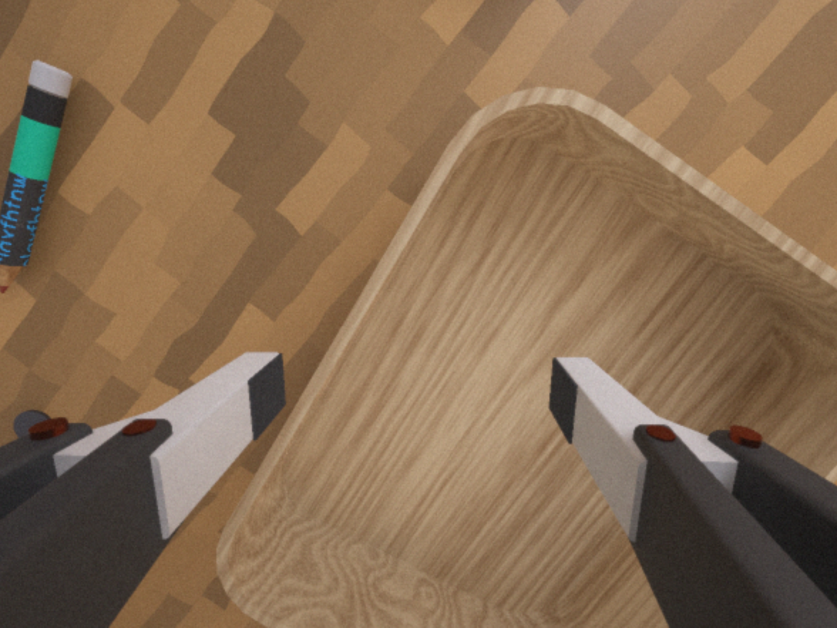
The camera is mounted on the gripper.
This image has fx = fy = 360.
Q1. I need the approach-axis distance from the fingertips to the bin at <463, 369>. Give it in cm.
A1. Around 6.8 cm forward.

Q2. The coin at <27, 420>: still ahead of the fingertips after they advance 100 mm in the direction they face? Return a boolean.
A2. False

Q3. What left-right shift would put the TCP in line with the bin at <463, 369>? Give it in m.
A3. From here, 0.017 m to the right.

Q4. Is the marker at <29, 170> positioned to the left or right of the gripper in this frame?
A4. The answer is left.

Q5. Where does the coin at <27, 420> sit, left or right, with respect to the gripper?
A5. Hmm, left.

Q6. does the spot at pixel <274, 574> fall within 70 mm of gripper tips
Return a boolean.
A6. False

